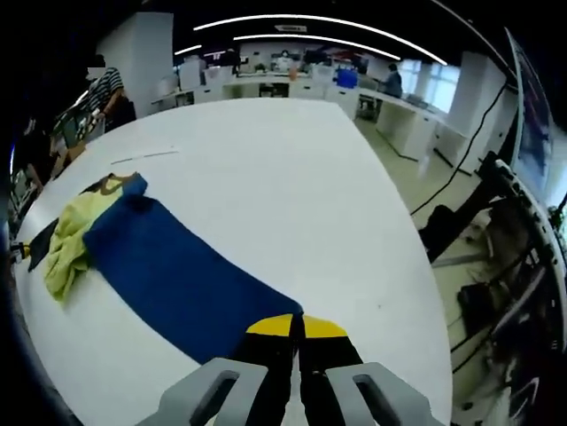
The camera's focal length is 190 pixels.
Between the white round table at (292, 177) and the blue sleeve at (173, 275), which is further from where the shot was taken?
the white round table
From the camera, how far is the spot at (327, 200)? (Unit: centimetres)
~25.5 cm
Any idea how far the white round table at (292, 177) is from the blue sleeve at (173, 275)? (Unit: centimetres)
~21.6 cm
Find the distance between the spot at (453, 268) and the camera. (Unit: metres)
~1.099 m
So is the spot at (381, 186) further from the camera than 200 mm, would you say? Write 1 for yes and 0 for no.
1
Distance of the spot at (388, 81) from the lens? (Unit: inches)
~103.0 in
